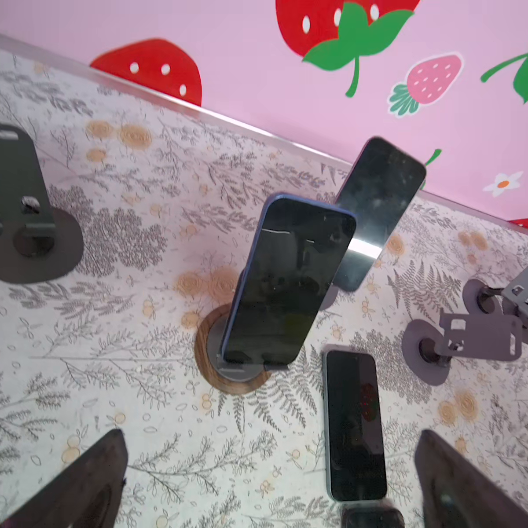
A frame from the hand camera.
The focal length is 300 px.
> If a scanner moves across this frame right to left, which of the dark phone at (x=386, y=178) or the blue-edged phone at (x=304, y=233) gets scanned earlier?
The dark phone
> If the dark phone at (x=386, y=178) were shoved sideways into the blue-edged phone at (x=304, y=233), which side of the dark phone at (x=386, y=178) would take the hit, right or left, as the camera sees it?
Left
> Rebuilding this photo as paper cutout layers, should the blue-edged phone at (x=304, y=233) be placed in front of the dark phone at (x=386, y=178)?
Yes
